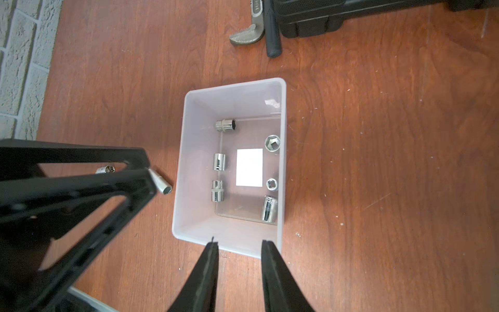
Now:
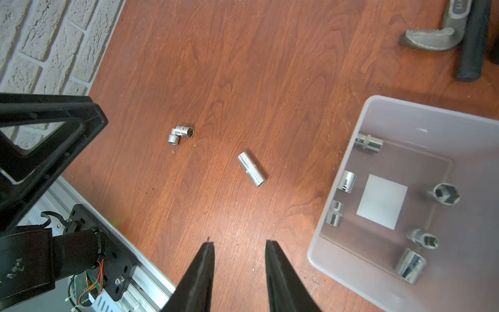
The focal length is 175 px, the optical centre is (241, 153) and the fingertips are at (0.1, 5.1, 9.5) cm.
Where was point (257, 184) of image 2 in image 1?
[162, 191]
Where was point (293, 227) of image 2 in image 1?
[199, 217]
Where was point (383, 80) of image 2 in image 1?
[230, 74]
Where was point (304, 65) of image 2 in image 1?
[179, 83]
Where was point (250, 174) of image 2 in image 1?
[156, 184]
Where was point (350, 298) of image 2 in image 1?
[250, 259]
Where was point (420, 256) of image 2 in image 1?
[271, 198]
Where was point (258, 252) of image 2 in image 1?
[180, 251]
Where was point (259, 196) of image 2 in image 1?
[171, 202]
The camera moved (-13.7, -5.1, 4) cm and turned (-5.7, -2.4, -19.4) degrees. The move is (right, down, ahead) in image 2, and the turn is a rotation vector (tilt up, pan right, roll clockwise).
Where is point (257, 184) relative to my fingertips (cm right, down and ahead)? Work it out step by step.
Same point in image 1: (162, 191)
Lens distortion: small
With the camera's turn undone = (162, 191) rotated by (5.7, 2.4, 19.4) degrees = (166, 147)
Disparity in x = 166 - 257 = -91 px
Pixels from centre = 166 - 241 = -75 px
Depth = (focal length · move right - pixels from centre · move ahead) / disparity = (175 · (-13.7) - (-75) · 4) / (-91) = (-2397.5 - (-300)) / (-91) = -2097.5 / (-91) = 23.0 cm
Right of the camera ≈ 2.1 cm
Down from the camera ≈ 3.8 cm
Offset = (right, down, depth) - fingertips = (2.1, 3.8, 23.0) - (0.1, 5.1, 9.5) = (2.0, -1.3, 13.5) cm
Would closing now pinch that exact spot? no
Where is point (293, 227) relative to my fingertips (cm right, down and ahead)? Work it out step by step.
Same point in image 1: (199, 217)
Lens distortion: small
With the camera's turn undone = (199, 217) rotated by (5.7, 2.4, 19.4) degrees = (192, 182)
Disparity in x = 192 - 293 = -101 px
Pixels from centre = 192 - 241 = -49 px
Depth = (focal length · move right - pixels from centre · move ahead) / disparity = (175 · (-13.7) - (-49) · 4) / (-101) = (-2397.5 - (-196)) / (-101) = -2201.5 / (-101) = 21.8 cm
Right of the camera ≈ 6.5 cm
Down from the camera ≈ 8.6 cm
Offset = (right, down, depth) - fingertips = (6.5, 8.6, 21.8) - (0.1, 5.1, 9.5) = (6.4, 3.5, 12.3) cm
Would closing now pinch that exact spot? no
